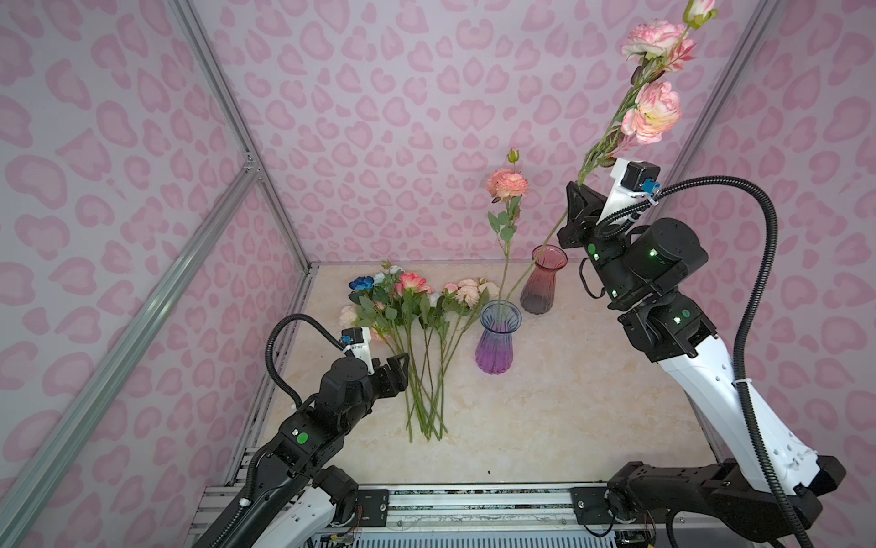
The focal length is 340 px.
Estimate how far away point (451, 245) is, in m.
1.215
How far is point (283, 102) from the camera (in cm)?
85.7
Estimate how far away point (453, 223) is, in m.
1.143
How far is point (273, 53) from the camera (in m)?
0.778
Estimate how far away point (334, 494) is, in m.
0.637
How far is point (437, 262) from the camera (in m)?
1.242
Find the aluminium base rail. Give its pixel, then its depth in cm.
(432, 510), 76.4 cm
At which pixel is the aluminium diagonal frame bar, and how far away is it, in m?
(117, 355), 0.555 m
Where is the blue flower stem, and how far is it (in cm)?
(359, 282), 104.5 cm
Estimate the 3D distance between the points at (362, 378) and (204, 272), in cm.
54.5
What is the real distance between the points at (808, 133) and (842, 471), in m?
0.631
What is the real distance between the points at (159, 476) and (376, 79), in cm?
97.5
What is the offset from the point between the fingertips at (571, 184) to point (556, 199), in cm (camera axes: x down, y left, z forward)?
2.3, 2.2, 0.5
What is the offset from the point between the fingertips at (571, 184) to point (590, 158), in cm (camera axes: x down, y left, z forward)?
-2.3, -1.1, -4.5
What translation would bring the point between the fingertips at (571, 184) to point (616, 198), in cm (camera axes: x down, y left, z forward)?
4.8, -2.6, -9.3
